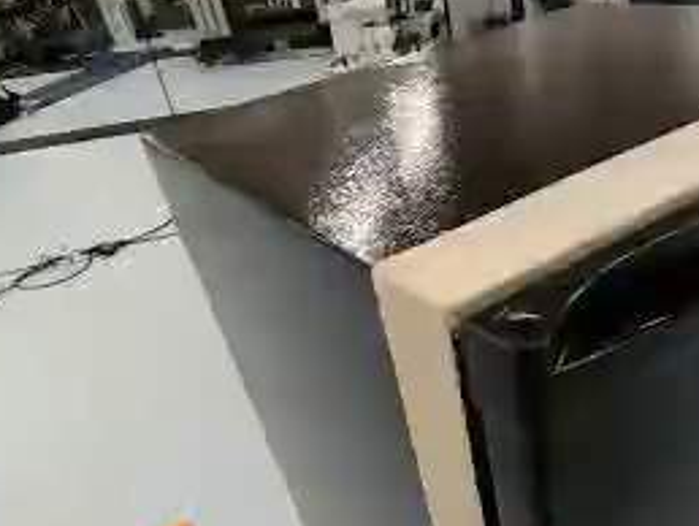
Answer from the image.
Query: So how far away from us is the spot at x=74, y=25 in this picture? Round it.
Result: 8.3 m
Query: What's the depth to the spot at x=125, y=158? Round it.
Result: 4.2 m
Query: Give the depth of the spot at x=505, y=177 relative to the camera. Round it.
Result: 0.3 m
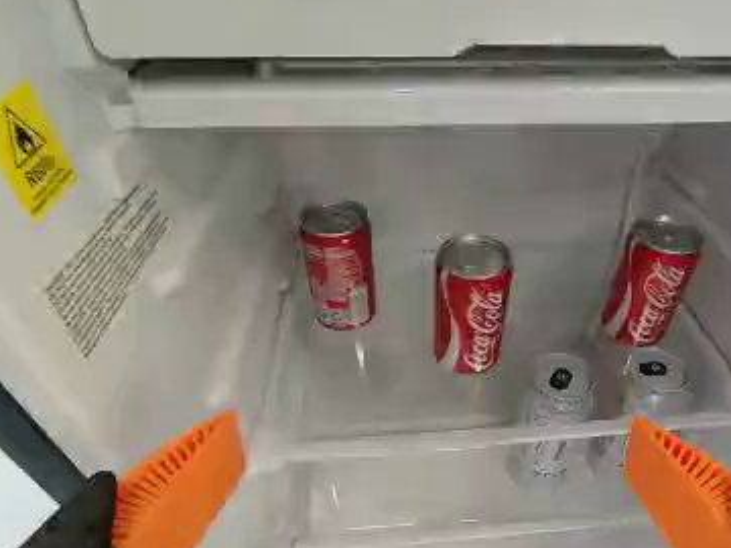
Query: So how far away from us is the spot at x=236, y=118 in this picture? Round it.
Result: 0.2 m
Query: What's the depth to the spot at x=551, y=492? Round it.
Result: 0.5 m
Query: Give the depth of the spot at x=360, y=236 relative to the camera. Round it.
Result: 0.4 m
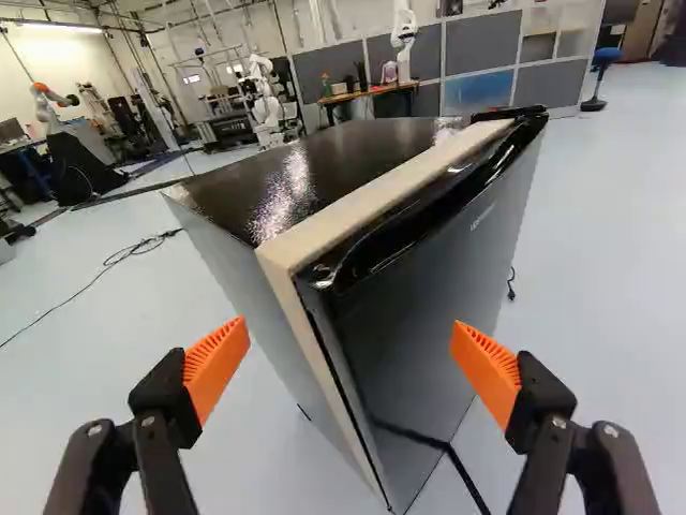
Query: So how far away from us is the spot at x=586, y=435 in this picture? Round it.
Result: 0.1 m
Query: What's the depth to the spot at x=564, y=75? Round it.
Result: 3.0 m
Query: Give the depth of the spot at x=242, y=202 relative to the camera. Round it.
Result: 0.3 m
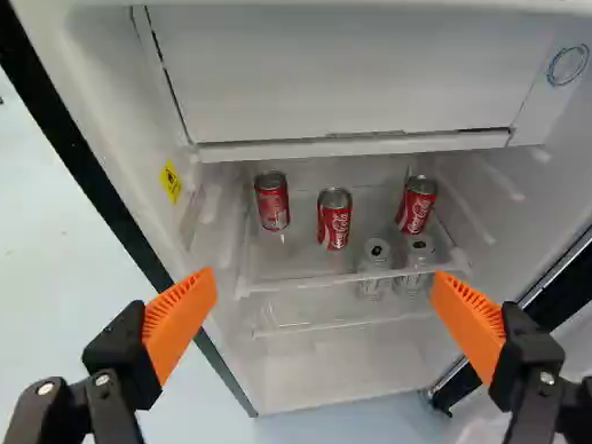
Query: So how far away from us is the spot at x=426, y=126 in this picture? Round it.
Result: 0.3 m
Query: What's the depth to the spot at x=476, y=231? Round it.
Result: 0.4 m
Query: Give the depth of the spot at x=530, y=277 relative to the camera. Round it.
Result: 0.3 m
